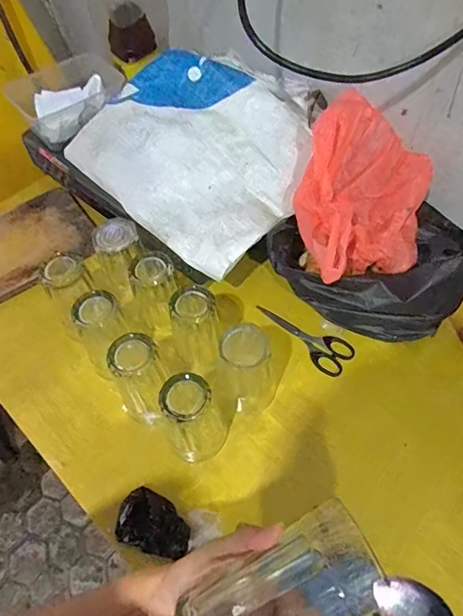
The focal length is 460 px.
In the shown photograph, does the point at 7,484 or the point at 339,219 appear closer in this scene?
the point at 339,219

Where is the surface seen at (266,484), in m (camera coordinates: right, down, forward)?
(0.042, 0.213, 0.550)

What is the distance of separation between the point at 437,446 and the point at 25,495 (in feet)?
3.75

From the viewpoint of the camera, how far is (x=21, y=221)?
774mm

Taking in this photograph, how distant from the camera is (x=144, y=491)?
0.53m

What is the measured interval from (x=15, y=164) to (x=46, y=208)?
38.7cm

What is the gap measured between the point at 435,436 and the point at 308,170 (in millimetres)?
380

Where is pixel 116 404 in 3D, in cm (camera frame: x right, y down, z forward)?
(-15.5, 13.0, 61.6)

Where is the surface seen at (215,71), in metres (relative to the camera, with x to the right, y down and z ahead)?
(-0.024, -0.359, 0.688)

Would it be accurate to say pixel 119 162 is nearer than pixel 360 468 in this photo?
No

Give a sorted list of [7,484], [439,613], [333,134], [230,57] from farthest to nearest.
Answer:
1. [7,484]
2. [230,57]
3. [333,134]
4. [439,613]

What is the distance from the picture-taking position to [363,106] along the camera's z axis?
0.59 m

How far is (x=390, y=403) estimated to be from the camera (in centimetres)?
59.9

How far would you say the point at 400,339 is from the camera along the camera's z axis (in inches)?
24.84

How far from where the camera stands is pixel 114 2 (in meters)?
0.69

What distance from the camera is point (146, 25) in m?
0.73

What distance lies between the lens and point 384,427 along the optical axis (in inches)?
23.03

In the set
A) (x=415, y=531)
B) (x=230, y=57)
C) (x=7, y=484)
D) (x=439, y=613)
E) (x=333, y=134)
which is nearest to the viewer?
(x=439, y=613)

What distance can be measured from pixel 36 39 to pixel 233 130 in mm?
579

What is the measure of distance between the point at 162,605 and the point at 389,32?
621 mm

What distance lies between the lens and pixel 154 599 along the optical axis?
0.32 meters

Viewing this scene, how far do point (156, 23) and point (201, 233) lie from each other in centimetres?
39.2

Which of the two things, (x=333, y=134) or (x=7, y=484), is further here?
(x=7, y=484)
